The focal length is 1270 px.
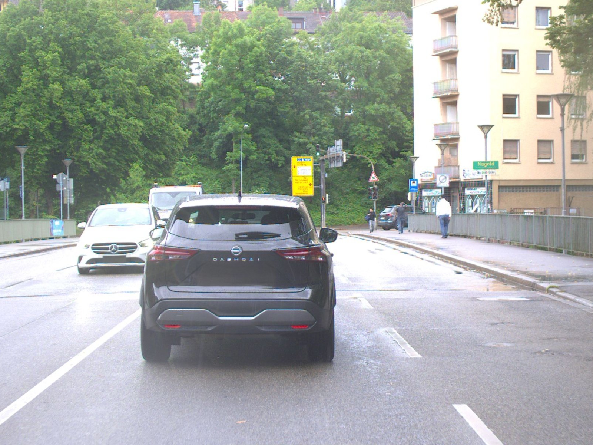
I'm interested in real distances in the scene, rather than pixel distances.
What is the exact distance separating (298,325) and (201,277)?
95cm

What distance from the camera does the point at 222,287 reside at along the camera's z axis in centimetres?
1105

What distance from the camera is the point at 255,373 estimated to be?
37.3 feet

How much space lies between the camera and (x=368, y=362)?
478 inches

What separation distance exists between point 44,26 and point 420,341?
227 ft

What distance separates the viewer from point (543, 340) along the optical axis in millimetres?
14201

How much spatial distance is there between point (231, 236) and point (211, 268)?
34cm

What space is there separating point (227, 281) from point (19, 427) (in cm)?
291

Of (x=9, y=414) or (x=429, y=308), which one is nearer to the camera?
(x=9, y=414)

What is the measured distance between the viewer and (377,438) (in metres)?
8.31

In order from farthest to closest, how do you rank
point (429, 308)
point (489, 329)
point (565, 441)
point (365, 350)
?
point (429, 308) > point (489, 329) > point (365, 350) > point (565, 441)

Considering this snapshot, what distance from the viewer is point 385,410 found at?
31.1ft

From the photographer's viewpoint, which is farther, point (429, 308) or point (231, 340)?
point (429, 308)

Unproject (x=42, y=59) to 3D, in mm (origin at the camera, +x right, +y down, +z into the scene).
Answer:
(-15790, -10057, 78786)

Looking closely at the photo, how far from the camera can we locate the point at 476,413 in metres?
9.36

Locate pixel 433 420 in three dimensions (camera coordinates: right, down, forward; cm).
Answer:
(96, 138, 892)

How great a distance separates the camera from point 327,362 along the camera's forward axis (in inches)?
436

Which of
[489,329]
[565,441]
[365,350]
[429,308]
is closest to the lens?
[565,441]

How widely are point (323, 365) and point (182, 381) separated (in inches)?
48.9

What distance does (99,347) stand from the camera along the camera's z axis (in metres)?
13.3

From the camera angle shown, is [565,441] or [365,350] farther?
[365,350]

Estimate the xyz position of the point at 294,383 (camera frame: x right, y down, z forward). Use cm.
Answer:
(-2, 137, 1088)

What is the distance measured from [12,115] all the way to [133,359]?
6726cm
